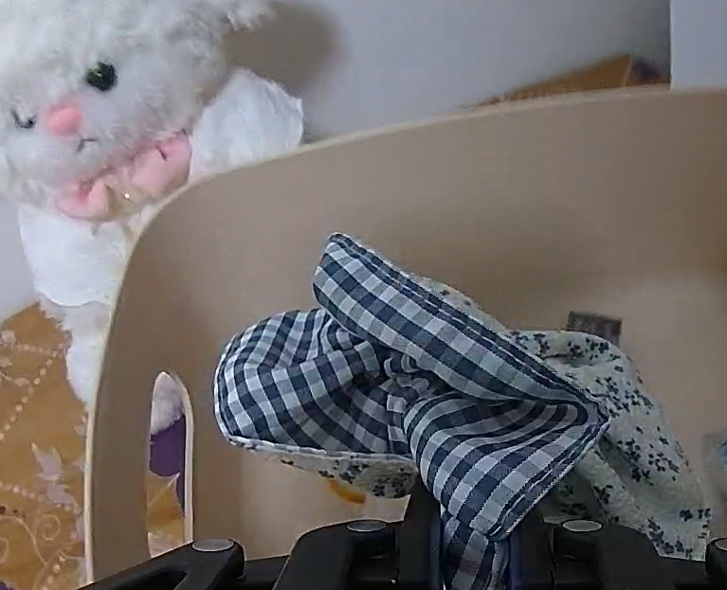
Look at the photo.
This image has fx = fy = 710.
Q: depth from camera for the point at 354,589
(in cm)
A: The point at 354,589 sits about 9.4 cm away.
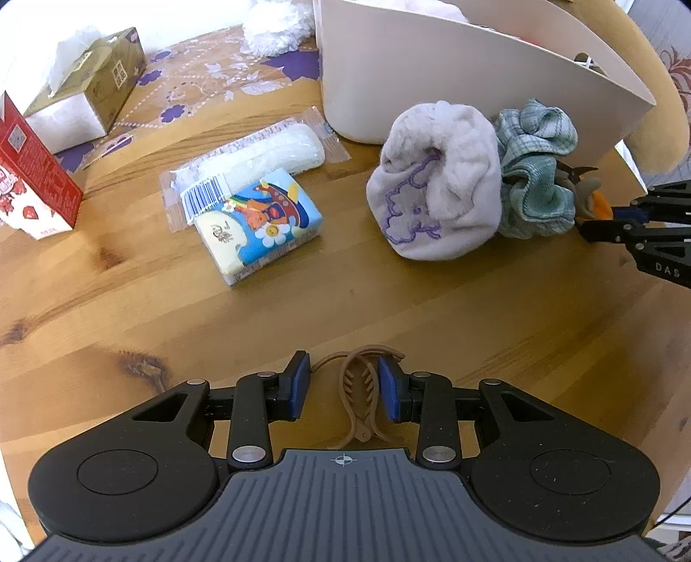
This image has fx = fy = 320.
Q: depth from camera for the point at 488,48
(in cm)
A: The point at 488,48 sits about 12.7 cm away.
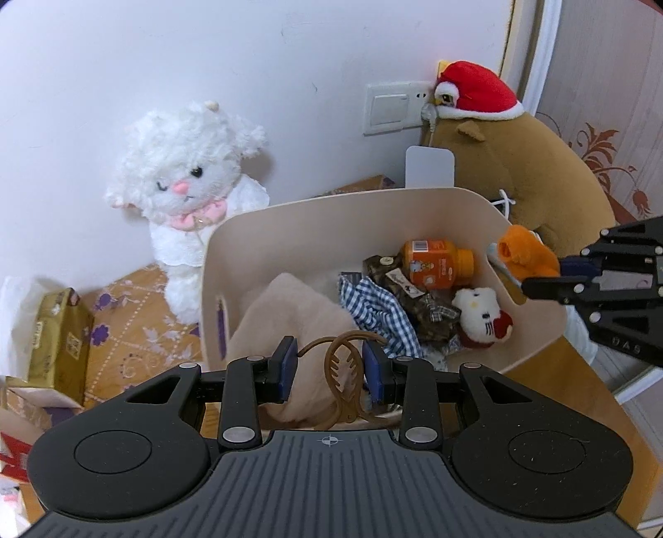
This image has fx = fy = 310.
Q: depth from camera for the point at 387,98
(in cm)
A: The point at 387,98 sits about 43.0 cm away.
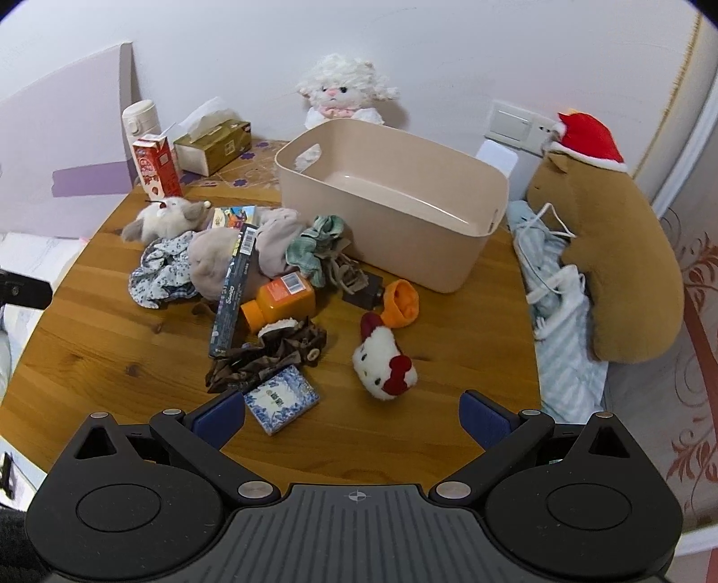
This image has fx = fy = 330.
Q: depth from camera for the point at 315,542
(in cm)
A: The point at 315,542 sits about 4.4 cm away.
